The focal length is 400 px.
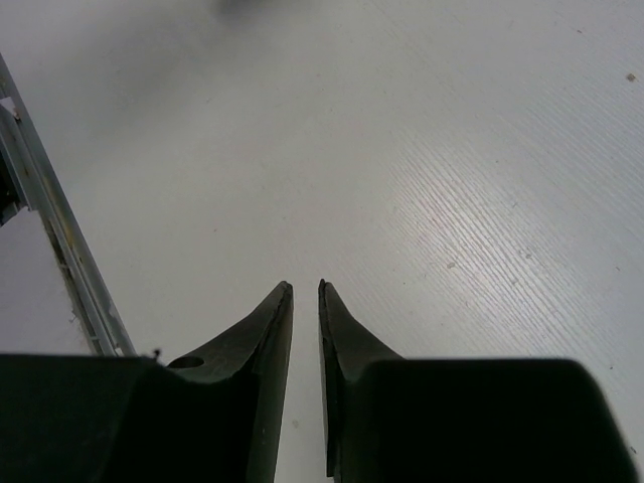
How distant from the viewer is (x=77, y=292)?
422 millimetres

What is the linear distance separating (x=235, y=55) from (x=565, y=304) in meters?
0.388

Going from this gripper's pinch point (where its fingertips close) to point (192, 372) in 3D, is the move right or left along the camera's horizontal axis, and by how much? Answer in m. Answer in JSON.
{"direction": "left", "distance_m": 0.016}

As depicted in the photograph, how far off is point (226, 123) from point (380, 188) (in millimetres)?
179

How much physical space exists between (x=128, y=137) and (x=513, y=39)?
0.402 meters

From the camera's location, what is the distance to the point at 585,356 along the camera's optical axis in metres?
0.273

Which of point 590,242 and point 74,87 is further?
point 74,87

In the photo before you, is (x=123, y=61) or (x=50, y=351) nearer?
(x=50, y=351)

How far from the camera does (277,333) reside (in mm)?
104

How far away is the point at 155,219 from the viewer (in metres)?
0.408

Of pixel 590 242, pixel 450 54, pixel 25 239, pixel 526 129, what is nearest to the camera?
pixel 590 242

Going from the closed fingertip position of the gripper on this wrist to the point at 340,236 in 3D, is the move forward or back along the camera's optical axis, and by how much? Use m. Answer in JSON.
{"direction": "forward", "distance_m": 0.194}

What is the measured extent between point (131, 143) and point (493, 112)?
375mm

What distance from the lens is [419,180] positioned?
333 millimetres

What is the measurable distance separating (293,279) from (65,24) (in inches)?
18.90

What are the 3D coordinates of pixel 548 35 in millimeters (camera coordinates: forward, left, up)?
(323, -188, 176)

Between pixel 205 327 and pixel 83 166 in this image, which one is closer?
pixel 205 327

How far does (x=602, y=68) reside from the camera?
0.306m

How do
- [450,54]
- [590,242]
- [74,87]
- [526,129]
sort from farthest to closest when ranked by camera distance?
1. [74,87]
2. [450,54]
3. [526,129]
4. [590,242]

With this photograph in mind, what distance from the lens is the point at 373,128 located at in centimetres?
35.4

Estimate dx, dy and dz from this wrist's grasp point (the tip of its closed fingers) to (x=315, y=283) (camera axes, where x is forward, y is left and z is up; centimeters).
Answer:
(19.3, 0.0, -1.4)

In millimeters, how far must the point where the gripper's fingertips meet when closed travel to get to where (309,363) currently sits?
198

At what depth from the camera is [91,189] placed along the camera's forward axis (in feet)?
1.459

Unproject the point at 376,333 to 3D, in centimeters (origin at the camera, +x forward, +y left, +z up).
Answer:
(31.9, -4.4, -7.0)

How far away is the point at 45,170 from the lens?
47.4 centimetres

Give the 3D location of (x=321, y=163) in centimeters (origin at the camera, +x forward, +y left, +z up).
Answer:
(36.3, 0.1, 7.7)

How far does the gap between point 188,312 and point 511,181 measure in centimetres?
30.7
